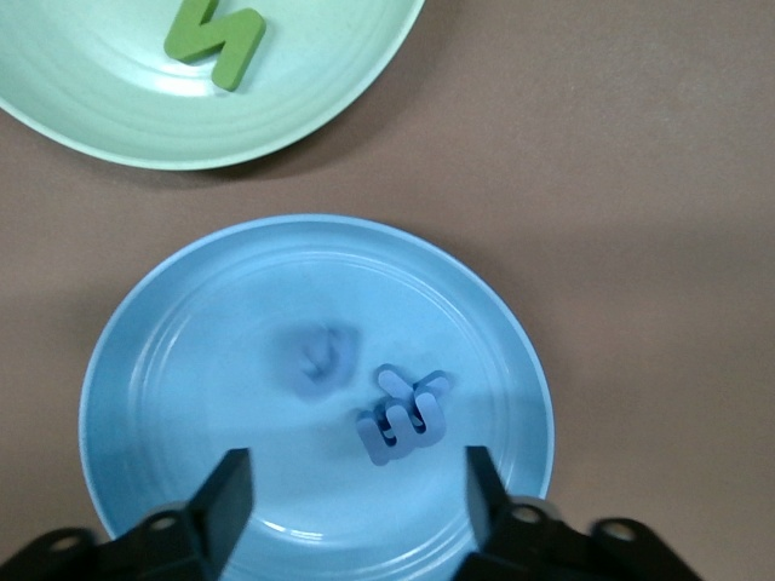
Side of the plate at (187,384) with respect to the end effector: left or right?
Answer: Left
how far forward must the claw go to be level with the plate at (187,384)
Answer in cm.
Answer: Approximately 5 centimetres
